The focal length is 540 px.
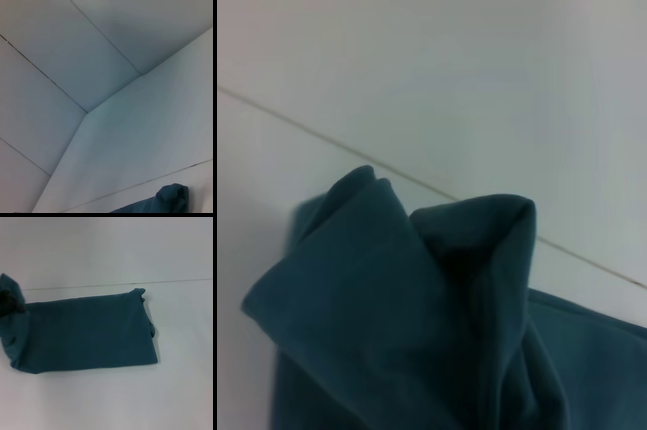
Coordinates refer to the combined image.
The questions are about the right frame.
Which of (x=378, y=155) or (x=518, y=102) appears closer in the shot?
(x=378, y=155)

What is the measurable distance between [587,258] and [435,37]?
0.738 ft

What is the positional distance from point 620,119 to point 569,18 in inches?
5.24

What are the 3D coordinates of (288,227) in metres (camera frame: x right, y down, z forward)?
(-0.078, 0.007, 0.293)

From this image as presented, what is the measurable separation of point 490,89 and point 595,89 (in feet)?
0.627

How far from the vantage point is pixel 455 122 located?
42.8 centimetres

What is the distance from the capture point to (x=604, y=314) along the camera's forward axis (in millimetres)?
451

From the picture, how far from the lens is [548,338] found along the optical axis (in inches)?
15.31

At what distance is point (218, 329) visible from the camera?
24.8 centimetres

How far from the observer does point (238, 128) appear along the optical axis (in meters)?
0.298

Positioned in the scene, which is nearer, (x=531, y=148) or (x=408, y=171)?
(x=408, y=171)

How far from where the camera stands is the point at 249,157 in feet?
0.968

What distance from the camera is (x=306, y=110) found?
1.100 feet

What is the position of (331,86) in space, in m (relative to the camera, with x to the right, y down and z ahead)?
(-0.066, -0.084, 0.357)

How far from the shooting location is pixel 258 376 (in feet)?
0.825

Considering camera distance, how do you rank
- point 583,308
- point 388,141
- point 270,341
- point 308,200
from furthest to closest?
1. point 583,308
2. point 388,141
3. point 308,200
4. point 270,341

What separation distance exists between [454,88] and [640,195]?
0.256 m

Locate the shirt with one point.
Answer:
(428, 314)
